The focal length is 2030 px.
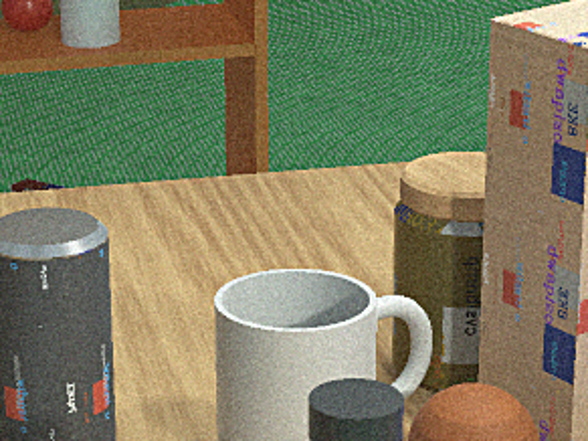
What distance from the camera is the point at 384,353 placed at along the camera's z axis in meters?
1.05

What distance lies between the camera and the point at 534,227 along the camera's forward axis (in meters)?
0.91

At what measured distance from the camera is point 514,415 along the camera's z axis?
86.9 cm

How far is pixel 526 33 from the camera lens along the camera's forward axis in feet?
2.91
